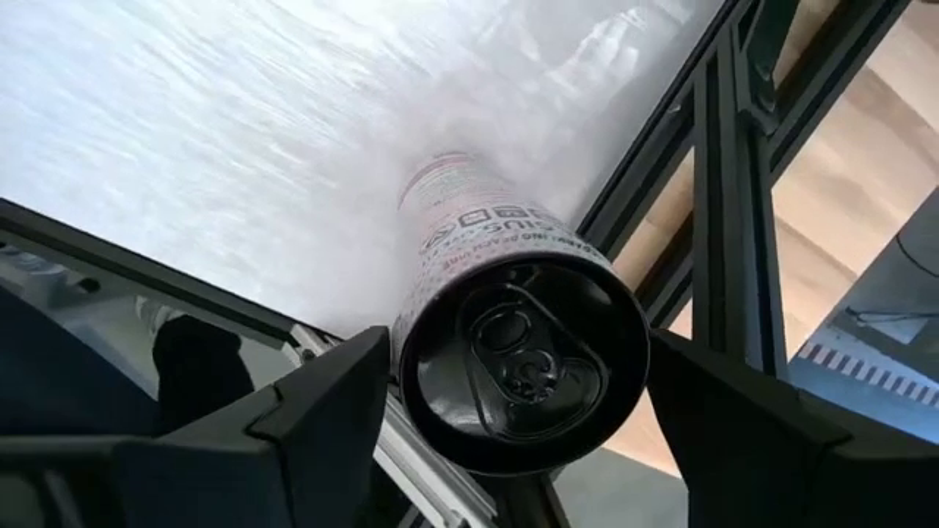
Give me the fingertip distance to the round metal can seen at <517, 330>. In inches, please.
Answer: 0.3 inches
